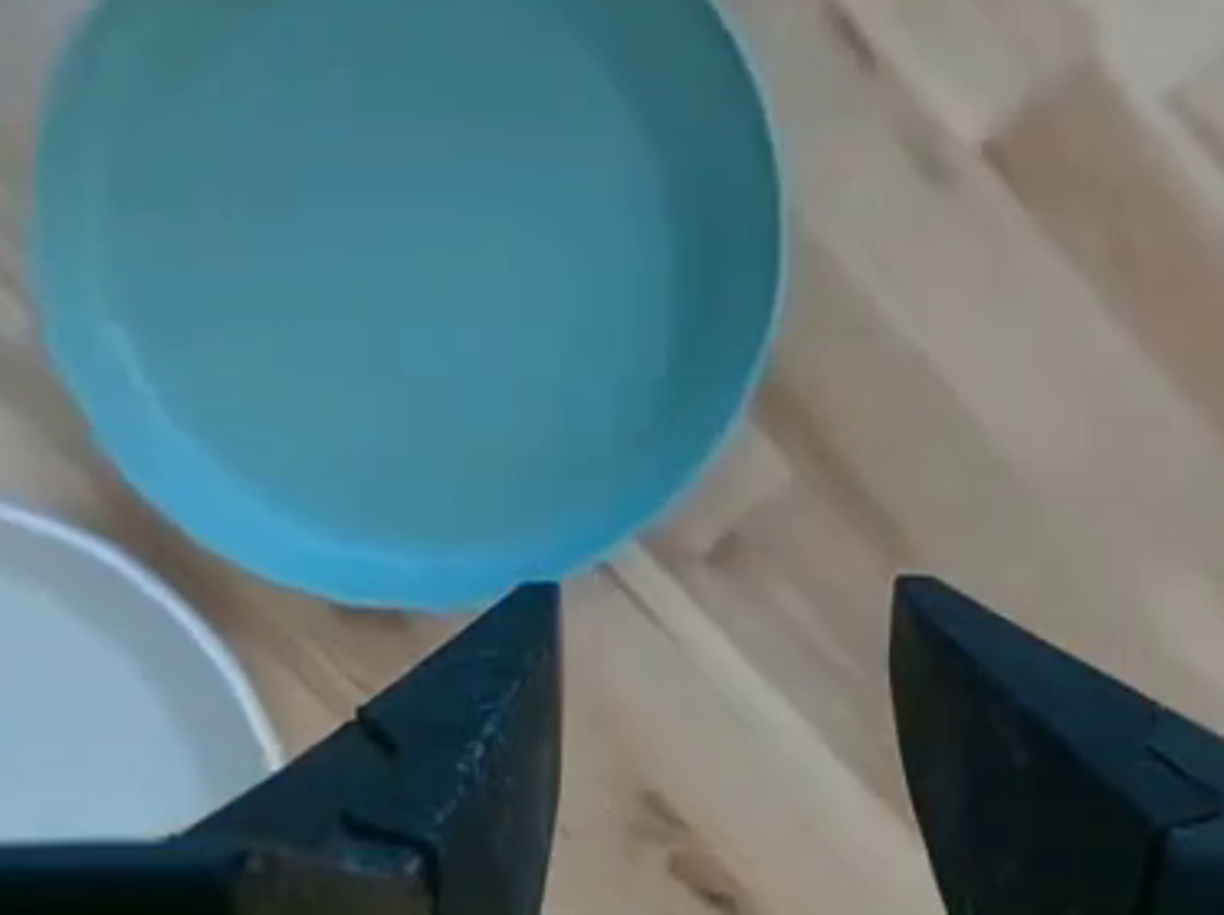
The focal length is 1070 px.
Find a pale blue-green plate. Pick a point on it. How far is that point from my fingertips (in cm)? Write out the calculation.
Where the fingertips would meet: pixel (734, 624), depth: about 10.9 cm
Pale blue-green plate: pixel (405, 234), depth: about 27.7 cm
Forward = object depth - fingertip depth = 27.7 - 10.9 = 16.8 cm
Right of the fingertips: about -6.9 cm
Down from the fingertips: about -7.3 cm
Straight-line distance = sqrt(forward^2 + right^2 + down^2) = sqrt(16.8^2 + (-6.9)^2 + (-7.3)^2) = 19.6 cm
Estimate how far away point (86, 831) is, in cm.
29.8
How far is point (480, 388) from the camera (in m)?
0.28
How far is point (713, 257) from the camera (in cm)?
27.0
